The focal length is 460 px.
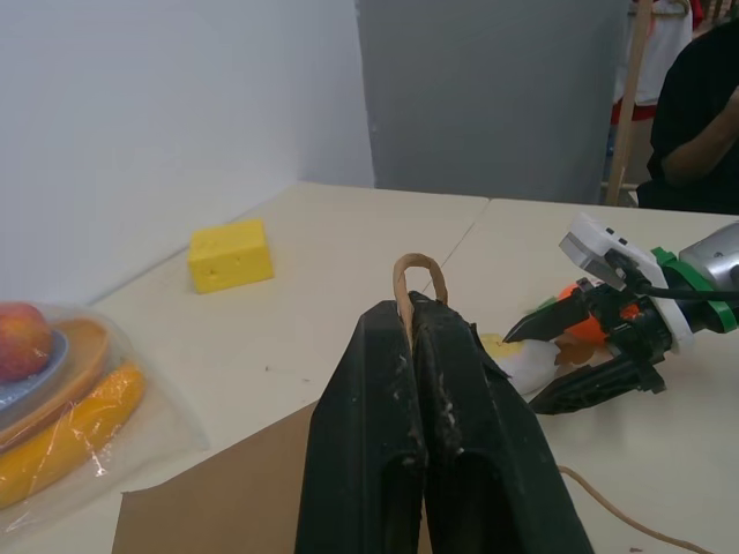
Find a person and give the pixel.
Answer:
(699, 115)

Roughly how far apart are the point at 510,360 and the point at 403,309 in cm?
27.0

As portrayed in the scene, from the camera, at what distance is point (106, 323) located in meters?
0.525

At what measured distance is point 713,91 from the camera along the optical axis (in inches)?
34.92

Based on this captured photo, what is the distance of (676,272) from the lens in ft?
0.959

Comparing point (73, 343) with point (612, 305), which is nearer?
point (612, 305)

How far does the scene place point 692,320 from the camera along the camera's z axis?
11.20 inches

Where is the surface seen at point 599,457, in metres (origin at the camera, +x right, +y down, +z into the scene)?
(0.160, 0.121, 0.307)

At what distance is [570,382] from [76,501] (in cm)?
35.9

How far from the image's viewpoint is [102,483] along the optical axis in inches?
13.39

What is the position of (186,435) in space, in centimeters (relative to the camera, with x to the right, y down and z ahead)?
(-14.8, 12.9, 37.5)

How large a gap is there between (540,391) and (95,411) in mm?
357

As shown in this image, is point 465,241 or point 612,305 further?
point 465,241

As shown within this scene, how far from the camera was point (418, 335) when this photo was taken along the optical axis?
0.256 feet

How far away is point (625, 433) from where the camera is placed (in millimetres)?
321

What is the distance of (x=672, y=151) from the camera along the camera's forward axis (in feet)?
3.075

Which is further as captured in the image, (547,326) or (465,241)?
(465,241)

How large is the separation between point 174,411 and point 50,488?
4.01 inches
